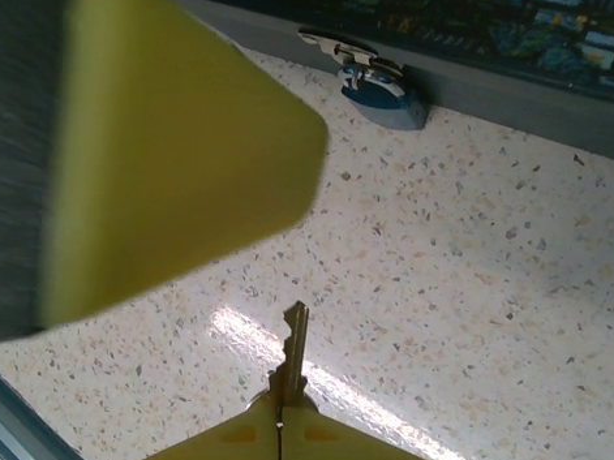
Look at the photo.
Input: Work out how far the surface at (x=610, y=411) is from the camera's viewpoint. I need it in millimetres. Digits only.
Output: 162
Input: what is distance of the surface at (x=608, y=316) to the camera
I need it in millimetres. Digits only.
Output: 164
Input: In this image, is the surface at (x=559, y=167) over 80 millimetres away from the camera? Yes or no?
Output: yes
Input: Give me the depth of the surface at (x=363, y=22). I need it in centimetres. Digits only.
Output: 12
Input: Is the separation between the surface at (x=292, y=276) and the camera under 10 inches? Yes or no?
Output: yes
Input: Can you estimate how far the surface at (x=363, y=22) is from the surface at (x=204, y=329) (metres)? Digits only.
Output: 0.15
